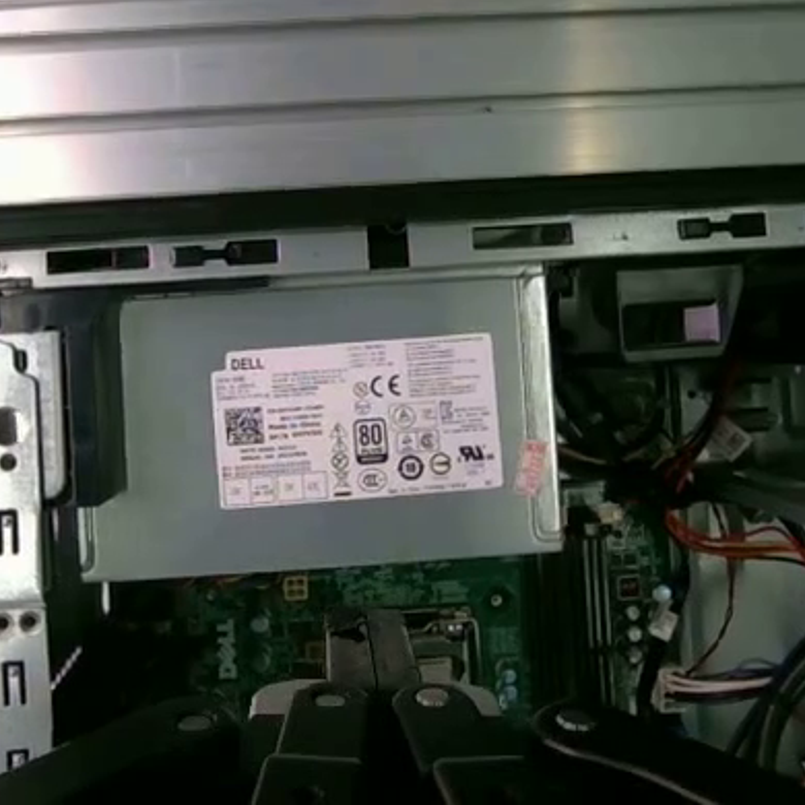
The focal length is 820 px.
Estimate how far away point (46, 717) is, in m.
0.20
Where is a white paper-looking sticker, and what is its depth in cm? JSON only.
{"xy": [362, 422], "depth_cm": 22.2}
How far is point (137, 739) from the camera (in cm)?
10.0
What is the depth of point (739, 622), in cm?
36.3
